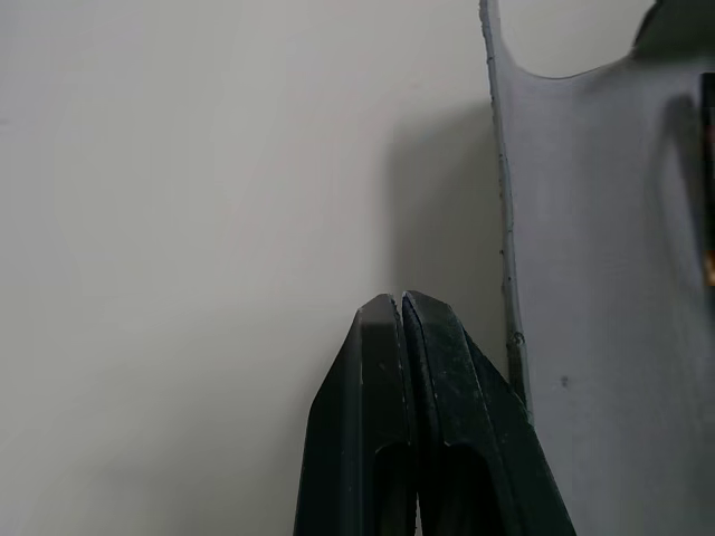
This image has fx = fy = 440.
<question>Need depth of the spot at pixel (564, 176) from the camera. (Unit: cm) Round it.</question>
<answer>11 cm</answer>
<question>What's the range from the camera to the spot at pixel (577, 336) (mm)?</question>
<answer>103 mm</answer>
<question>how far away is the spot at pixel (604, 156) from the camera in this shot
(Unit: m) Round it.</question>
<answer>0.11 m</answer>
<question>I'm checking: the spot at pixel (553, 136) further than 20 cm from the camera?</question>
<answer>No</answer>
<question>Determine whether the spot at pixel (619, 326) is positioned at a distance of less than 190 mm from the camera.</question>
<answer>Yes</answer>
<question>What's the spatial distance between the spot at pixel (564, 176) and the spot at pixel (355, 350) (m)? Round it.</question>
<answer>0.08 m</answer>
